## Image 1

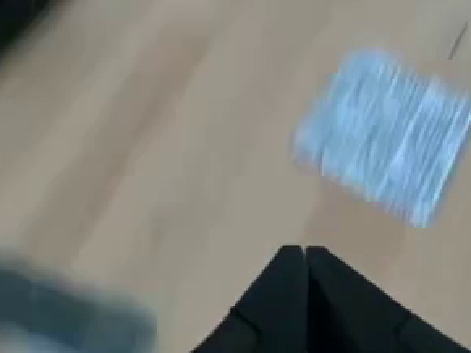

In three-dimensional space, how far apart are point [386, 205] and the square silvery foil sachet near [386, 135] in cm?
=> 4.4
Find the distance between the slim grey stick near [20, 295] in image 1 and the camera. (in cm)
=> 23.7
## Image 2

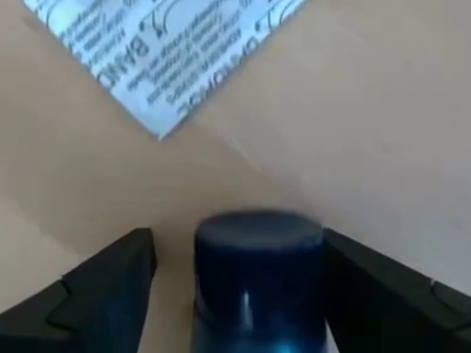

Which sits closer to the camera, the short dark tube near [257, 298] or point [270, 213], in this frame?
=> short dark tube near [257, 298]
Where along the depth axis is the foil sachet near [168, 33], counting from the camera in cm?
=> 10.5
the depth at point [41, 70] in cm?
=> 10.2
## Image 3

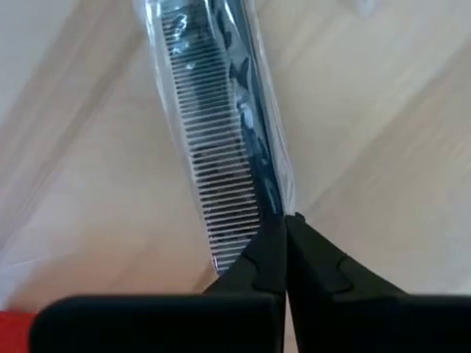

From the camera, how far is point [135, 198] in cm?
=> 13.7
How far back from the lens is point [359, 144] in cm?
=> 13.0
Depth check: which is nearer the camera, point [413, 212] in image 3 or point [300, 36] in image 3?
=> point [300, 36] in image 3
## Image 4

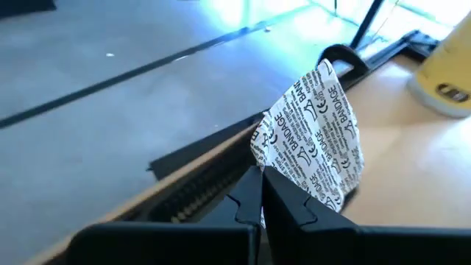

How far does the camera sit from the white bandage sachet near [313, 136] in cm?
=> 12.7
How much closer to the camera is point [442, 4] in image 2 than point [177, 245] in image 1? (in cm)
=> 13.8
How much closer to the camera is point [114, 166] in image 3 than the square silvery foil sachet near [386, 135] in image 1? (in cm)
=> 16.3
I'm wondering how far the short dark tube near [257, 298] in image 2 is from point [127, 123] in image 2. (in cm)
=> 5.5
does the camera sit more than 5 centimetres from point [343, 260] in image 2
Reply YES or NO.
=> YES
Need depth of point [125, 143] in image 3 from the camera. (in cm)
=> 12.9
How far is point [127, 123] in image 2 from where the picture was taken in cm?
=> 10.6
